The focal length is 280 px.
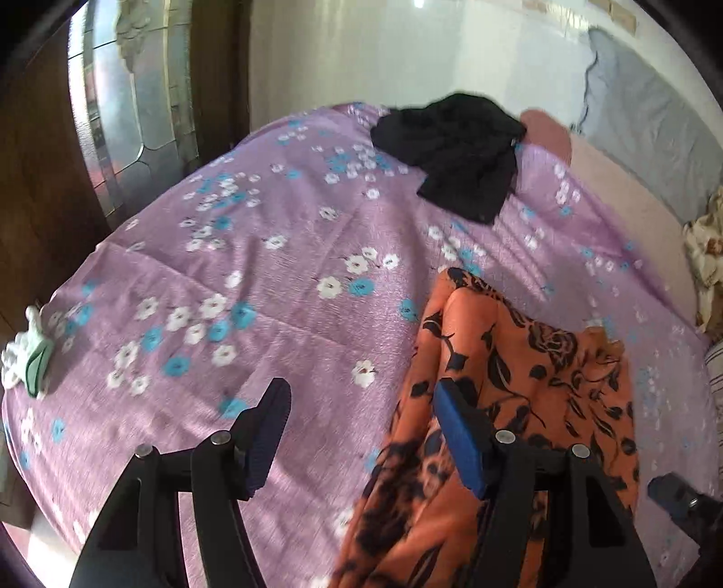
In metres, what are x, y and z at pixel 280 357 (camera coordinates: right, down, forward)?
(-0.059, 0.034, 0.198)

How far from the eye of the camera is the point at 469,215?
355mm

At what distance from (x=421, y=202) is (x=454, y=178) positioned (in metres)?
0.072

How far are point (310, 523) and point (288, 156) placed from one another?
0.485 meters

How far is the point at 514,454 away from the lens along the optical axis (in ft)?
0.207

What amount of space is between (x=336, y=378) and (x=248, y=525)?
121 millimetres

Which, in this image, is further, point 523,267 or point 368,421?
point 523,267

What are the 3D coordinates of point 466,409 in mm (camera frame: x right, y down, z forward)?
(38, 35, 90)

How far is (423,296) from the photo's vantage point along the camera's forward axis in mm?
251

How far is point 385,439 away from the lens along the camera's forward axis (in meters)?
0.164

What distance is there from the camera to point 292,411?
0.173 metres

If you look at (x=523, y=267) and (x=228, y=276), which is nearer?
(x=228, y=276)

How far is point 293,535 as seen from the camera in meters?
0.121

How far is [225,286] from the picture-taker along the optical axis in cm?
23.3

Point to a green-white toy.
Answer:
[28,360]

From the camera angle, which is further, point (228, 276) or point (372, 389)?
point (228, 276)

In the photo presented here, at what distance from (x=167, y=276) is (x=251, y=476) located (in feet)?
0.796

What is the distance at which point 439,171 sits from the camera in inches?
14.34
